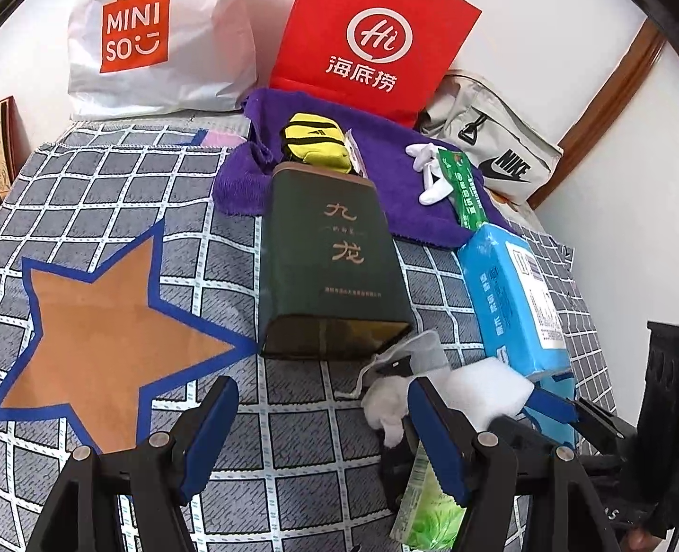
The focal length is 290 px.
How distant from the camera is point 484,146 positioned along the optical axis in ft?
1.37

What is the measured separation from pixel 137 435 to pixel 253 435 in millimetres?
68

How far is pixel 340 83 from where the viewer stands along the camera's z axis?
0.34 metres

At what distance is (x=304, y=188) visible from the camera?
0.584 feet

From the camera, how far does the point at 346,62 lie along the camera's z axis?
12.15 inches

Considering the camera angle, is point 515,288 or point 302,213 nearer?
point 302,213

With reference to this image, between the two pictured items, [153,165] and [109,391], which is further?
[153,165]

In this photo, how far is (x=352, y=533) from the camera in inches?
4.82

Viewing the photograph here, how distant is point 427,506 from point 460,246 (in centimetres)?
25.5

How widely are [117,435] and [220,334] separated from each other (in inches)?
3.57

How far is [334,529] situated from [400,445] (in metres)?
0.07

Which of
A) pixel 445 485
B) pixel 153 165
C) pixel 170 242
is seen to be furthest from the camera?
pixel 153 165

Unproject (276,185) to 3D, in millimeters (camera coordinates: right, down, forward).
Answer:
(-40, -59, 178)

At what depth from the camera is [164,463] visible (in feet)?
0.18

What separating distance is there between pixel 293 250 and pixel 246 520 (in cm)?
15.0

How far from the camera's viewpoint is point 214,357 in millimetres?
156

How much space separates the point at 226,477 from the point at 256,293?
122 mm

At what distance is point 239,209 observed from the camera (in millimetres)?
217

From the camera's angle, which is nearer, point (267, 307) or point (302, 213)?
point (267, 307)

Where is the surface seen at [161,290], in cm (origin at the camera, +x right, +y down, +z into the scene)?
(-11.4, 0.7, 16.2)

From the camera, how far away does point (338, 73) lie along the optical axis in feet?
1.06

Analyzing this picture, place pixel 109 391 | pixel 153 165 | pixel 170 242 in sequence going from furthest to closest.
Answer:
1. pixel 153 165
2. pixel 170 242
3. pixel 109 391

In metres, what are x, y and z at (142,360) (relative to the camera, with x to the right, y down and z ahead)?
(-0.115, 0.047, 0.136)
